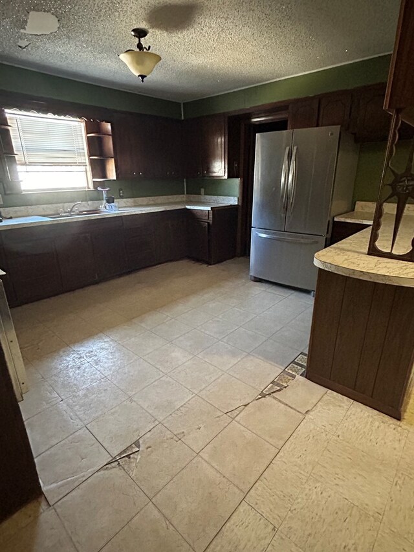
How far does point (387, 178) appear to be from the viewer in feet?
10.2

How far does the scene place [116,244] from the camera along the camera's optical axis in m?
3.90

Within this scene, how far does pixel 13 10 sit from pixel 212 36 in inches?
60.0

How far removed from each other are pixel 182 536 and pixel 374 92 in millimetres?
3973

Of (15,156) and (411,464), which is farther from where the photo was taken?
(15,156)

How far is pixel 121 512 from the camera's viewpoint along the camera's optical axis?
1.24 metres

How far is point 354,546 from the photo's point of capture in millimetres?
1117

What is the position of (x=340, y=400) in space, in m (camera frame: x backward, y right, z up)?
(-1.84, 0.85, -0.80)

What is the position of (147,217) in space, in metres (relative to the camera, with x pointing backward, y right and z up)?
(-4.19, -0.87, 0.85)

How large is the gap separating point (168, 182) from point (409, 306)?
4304 millimetres

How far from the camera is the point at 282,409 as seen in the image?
1771 mm

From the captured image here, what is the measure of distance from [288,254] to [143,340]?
1972 millimetres

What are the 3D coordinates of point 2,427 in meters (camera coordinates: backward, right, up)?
(-1.14, -0.81, -0.60)

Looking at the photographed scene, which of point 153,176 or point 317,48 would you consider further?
point 153,176

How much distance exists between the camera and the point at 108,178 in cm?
415

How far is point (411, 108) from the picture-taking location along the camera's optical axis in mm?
1433

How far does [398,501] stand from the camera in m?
1.27

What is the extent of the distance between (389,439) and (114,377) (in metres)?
1.74

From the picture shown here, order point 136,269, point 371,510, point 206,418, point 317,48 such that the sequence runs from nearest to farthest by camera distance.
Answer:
1. point 371,510
2. point 206,418
3. point 317,48
4. point 136,269

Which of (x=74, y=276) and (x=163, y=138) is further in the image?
(x=163, y=138)

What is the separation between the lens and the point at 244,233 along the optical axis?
4.89m

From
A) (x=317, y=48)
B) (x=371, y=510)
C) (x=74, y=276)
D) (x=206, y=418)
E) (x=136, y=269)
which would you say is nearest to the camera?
(x=371, y=510)

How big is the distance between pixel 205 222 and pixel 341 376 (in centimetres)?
308
